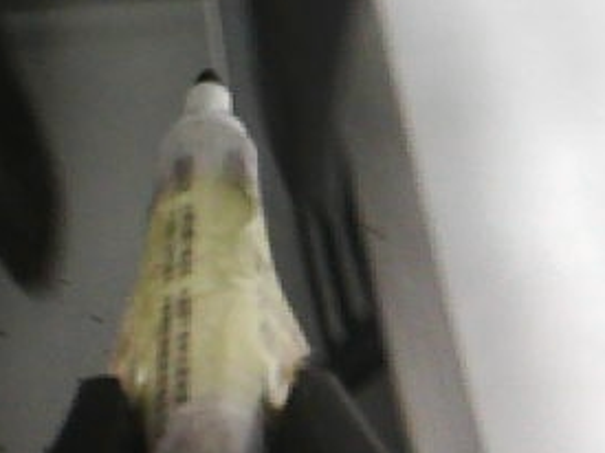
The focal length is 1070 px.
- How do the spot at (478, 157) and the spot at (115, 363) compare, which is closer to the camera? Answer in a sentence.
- Between the spot at (478, 157) and the spot at (115, 363), the one closer to the camera is the spot at (115, 363).
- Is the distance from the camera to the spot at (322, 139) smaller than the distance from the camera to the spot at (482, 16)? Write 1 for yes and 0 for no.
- 1
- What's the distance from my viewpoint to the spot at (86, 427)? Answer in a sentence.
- Along the camera's viewing axis, the spot at (86, 427) is 3.9 in out.
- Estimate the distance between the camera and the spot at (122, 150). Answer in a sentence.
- From where the picture was taken, the spot at (122, 150) is about 45.6 in away.
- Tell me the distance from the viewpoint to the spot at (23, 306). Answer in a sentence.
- The spot at (23, 306) sits 42.8 in from the camera.
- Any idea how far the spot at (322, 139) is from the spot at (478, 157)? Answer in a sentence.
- The 3D distance between the spot at (322, 139) and the spot at (478, 157) comes to 6.6 in.
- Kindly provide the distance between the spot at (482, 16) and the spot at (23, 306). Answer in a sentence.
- The 3D distance between the spot at (482, 16) and the spot at (23, 306) comes to 34.2 in.
